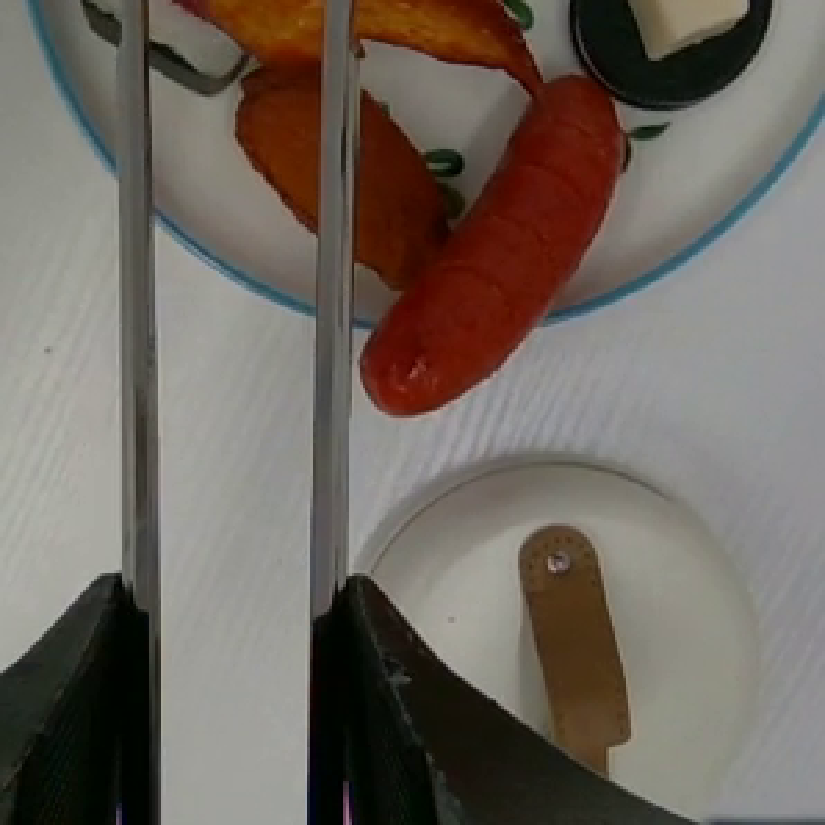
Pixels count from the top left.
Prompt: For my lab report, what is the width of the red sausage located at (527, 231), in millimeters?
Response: 26 mm

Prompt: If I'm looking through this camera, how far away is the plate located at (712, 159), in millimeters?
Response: 268 mm

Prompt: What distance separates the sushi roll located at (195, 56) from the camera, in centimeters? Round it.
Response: 24 cm

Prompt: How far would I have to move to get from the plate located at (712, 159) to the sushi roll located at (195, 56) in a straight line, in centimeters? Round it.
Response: 13 cm

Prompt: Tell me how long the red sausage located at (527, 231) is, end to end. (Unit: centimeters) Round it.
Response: 9 cm

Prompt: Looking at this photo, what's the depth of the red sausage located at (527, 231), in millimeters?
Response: 243 mm

